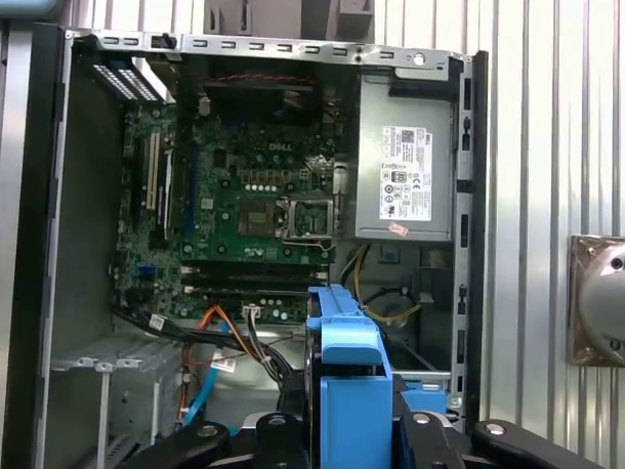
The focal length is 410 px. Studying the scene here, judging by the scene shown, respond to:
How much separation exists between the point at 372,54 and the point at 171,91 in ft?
0.712

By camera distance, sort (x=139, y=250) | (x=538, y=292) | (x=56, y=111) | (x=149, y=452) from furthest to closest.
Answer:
1. (x=538, y=292)
2. (x=139, y=250)
3. (x=56, y=111)
4. (x=149, y=452)

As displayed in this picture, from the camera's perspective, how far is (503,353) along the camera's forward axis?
0.492 m

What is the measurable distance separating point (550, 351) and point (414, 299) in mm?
188

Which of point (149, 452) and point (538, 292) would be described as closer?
point (149, 452)

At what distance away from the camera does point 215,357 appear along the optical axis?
16.25 inches

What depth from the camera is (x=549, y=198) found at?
50.2cm

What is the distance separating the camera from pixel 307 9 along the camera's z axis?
1.382 ft

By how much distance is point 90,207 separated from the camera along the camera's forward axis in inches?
15.08

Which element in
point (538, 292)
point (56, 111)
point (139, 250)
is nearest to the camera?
point (56, 111)

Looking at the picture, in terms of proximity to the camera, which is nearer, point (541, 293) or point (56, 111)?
point (56, 111)

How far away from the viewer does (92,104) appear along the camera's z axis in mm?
381

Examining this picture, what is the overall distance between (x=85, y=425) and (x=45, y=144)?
278mm

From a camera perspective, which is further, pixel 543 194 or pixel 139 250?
pixel 543 194

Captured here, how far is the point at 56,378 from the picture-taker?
1.106 ft

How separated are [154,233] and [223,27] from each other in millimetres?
258

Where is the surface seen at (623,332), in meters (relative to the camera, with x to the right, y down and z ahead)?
(0.340, 0.107, 0.436)

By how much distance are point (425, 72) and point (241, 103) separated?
0.163 meters

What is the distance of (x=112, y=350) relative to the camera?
1.200ft

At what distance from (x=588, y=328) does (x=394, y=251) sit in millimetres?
250

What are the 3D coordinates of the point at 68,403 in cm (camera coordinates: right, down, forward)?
(-22.3, 15.5, 36.8)

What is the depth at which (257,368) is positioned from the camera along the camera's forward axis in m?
0.461

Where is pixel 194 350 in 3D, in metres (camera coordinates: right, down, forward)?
(-0.119, 0.117, 0.409)
